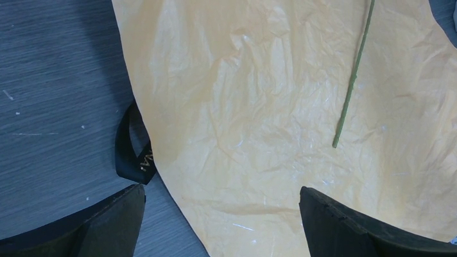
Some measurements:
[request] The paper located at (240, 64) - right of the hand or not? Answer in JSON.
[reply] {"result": true}
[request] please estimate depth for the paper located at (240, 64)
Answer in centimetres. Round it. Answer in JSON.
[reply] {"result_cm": 31}
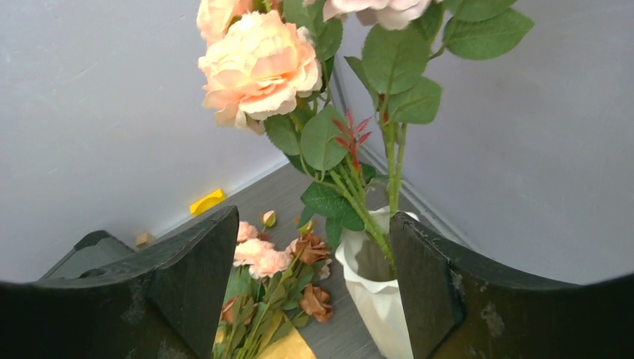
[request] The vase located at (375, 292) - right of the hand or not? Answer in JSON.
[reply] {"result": true}
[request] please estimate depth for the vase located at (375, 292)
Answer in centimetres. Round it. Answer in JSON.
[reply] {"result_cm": 23}
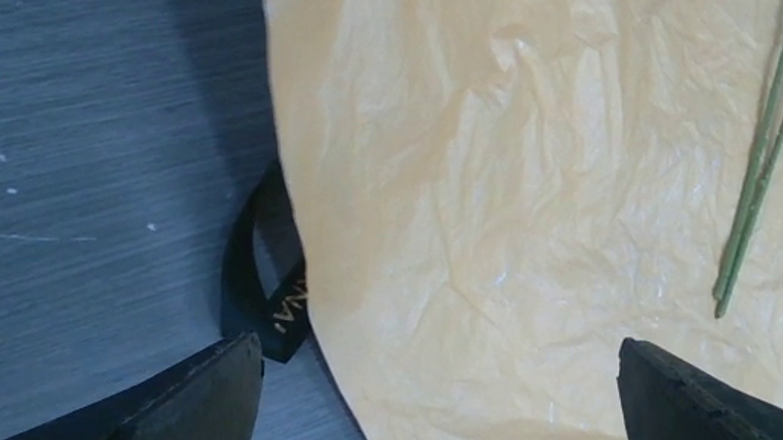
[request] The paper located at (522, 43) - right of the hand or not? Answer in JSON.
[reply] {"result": true}
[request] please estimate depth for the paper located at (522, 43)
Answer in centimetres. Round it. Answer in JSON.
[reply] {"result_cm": 34}
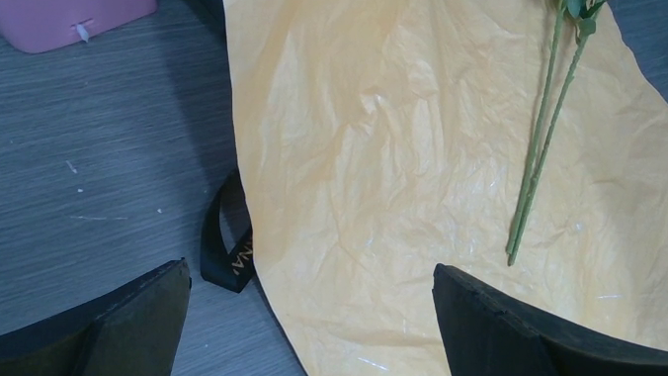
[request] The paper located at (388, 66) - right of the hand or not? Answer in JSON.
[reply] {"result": true}
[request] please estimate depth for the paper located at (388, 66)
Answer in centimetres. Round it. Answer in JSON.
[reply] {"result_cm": 36}
